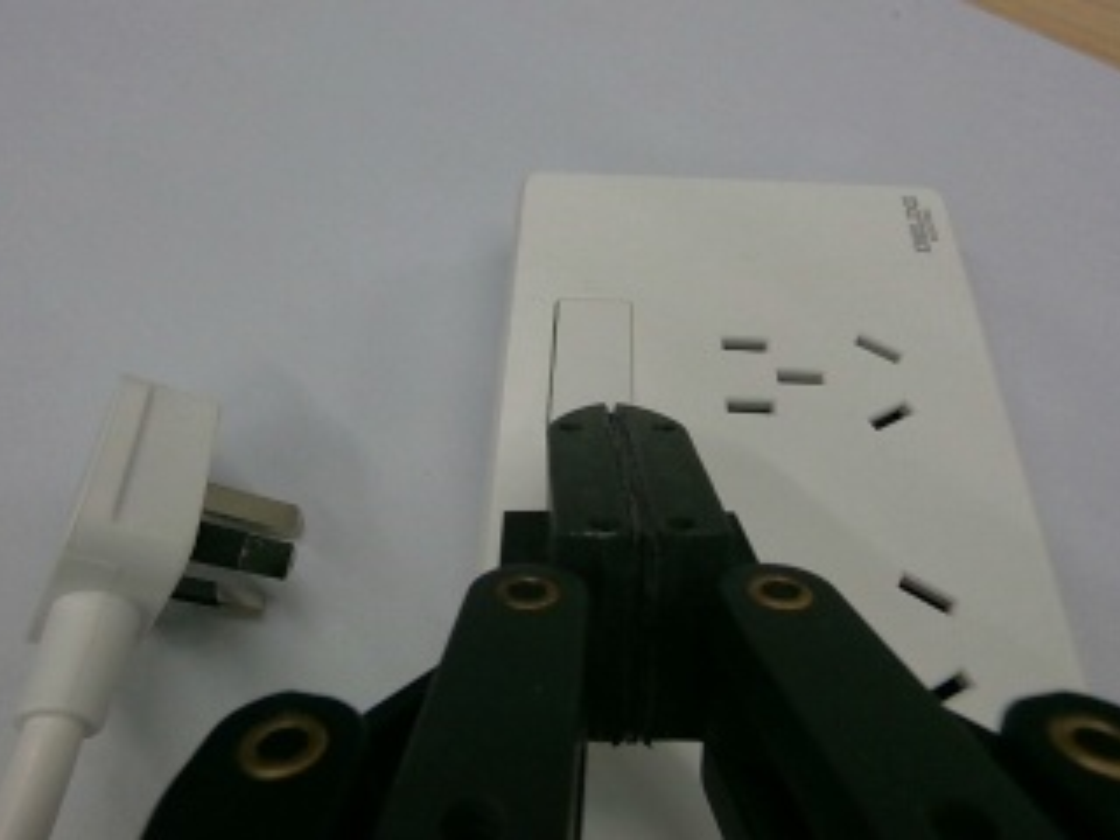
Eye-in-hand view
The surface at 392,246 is 0 millimeters above the table.
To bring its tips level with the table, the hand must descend 33 millimeters.
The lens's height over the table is 133 millimeters.
